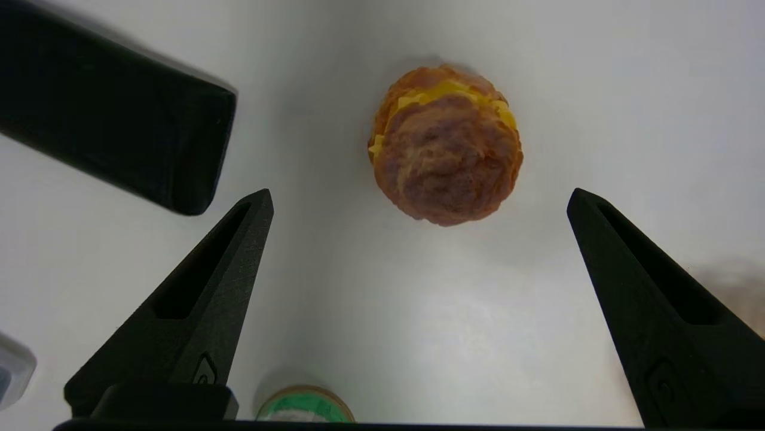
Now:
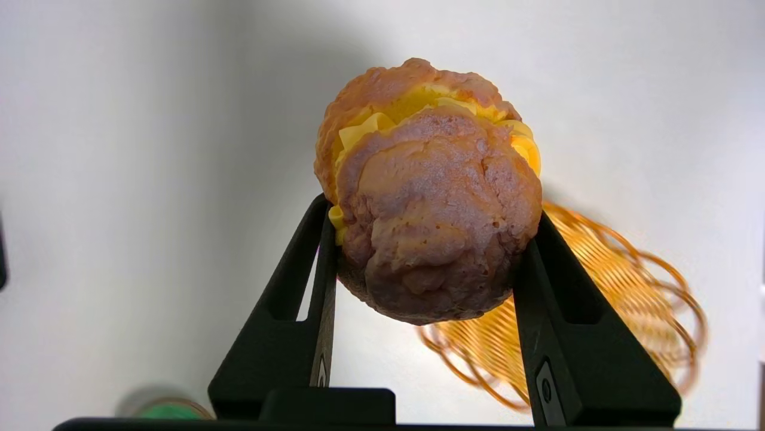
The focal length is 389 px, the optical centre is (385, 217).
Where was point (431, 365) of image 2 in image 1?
out of view
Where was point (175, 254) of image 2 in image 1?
[399, 246]
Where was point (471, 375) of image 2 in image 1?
out of view
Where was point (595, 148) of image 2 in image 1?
out of view
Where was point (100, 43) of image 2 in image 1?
out of view
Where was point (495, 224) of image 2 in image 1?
moved
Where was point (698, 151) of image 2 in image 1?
out of view
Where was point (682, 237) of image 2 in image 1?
out of view
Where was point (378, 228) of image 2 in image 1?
moved
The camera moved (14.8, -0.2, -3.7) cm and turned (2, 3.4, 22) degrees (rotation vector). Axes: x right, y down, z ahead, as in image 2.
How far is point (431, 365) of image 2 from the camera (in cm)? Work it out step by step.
In image 1: out of view, so can't triangulate
Depth ≈ 28.2 cm
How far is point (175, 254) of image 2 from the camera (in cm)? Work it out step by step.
In image 1: (399, 246)
Lens distortion: small
Corrected for the turn = (399, 246) rotated by (-2, -3.4, -22) degrees = (389, 256)
Parallax in x = 389 - 175 = 214 px
Pixels from centre = 389 - 385 = 4 px
Depth = (focal length · move right - pixels from centre · move ahead) / parallax = (389 · 14.8 - 4 · (-3.7)) / 214 = (5757.2 - (-14.8)) / 214 = 5772 / 214 = 27.0 cm
